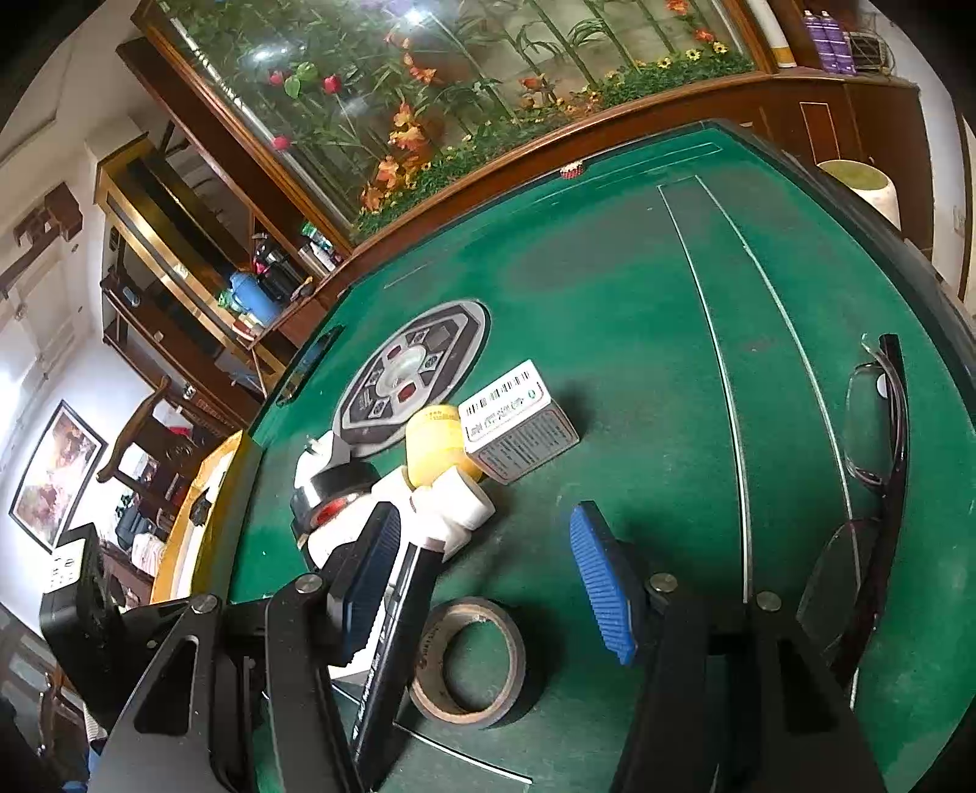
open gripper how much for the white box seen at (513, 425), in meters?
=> Something like 0.046 meters.
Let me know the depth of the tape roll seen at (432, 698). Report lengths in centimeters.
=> That's 11.8 centimeters.
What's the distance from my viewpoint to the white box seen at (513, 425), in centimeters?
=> Its depth is about 16.5 centimeters.
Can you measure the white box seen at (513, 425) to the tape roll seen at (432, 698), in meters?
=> Best guess: 0.124 meters.
